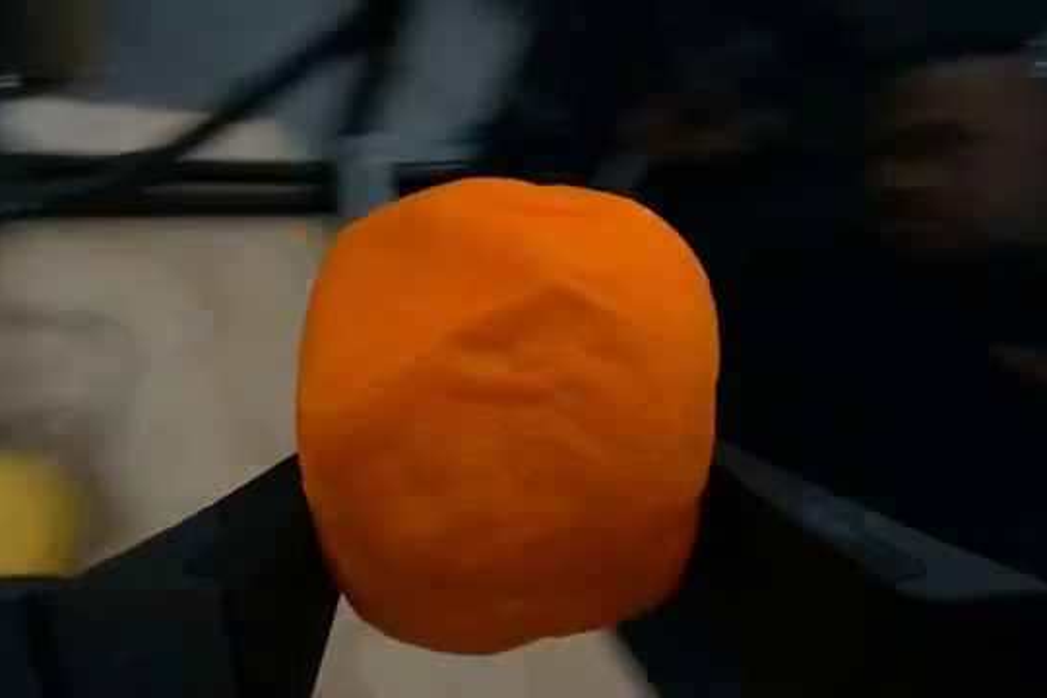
the orange located at (510, 365) camera depth: 7.8 centimetres
the orange located at (510, 365) width (real): 5.5 centimetres
